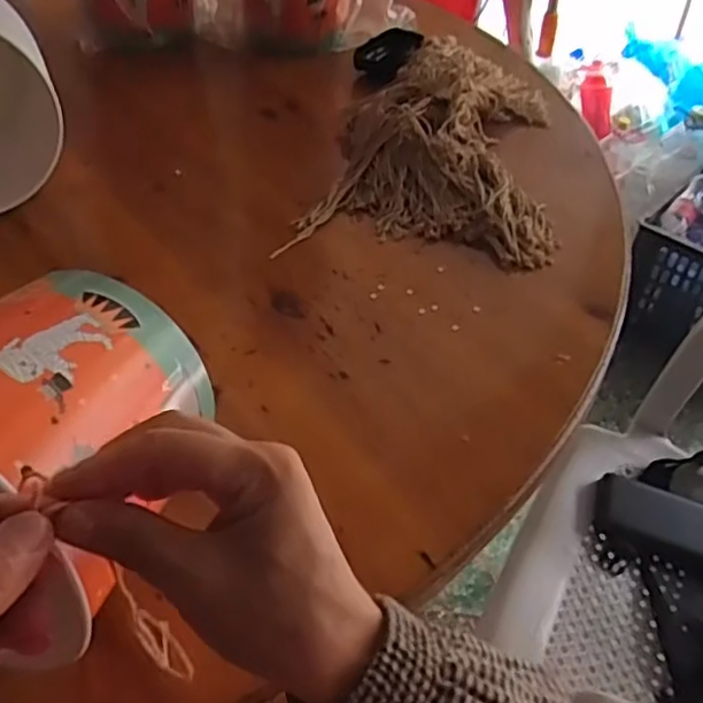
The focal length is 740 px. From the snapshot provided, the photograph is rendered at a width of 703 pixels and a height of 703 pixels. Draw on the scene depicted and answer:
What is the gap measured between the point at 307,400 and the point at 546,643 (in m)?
0.426

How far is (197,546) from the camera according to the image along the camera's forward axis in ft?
0.804

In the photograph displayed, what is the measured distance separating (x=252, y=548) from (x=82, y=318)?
160 millimetres

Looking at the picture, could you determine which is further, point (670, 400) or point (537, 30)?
point (537, 30)

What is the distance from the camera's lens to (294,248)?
2.039 ft

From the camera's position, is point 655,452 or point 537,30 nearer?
point 655,452

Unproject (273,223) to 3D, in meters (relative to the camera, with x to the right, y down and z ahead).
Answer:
(-0.068, -0.112, 0.643)

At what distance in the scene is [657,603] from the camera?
2.654ft

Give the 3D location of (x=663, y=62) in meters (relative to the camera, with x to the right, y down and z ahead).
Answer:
(0.983, -0.911, 2.323)

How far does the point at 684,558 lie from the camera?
844 mm

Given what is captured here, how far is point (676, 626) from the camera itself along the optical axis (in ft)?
2.574

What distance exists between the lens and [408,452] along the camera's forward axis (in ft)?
1.555

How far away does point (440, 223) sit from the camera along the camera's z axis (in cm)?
64.7

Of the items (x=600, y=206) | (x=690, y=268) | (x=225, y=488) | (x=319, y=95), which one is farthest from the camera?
(x=690, y=268)

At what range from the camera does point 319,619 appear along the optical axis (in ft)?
0.799

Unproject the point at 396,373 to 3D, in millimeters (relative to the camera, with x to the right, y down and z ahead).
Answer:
(32, 16, 525)

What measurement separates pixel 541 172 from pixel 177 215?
0.371 meters

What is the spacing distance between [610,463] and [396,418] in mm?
508

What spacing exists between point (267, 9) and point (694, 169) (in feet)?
3.726

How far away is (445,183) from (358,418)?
0.903 ft

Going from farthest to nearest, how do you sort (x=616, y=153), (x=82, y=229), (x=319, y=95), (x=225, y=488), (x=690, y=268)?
(x=616, y=153)
(x=690, y=268)
(x=319, y=95)
(x=82, y=229)
(x=225, y=488)

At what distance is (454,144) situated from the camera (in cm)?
71.3

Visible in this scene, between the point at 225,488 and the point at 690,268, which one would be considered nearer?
the point at 225,488
